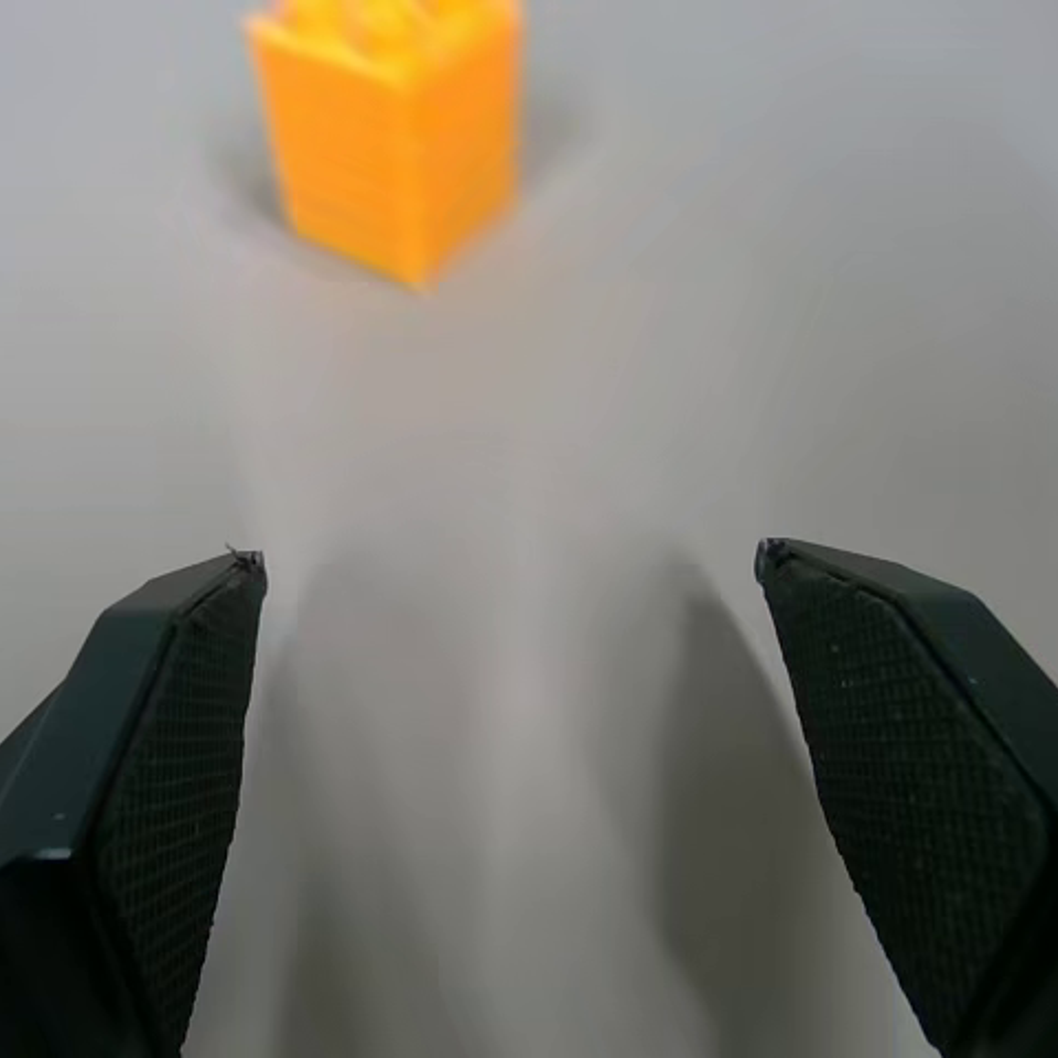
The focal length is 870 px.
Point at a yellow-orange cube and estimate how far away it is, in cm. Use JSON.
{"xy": [389, 126], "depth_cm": 12.1}
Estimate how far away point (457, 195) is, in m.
0.137
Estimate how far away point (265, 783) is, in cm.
9.9
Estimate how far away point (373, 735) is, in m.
0.101
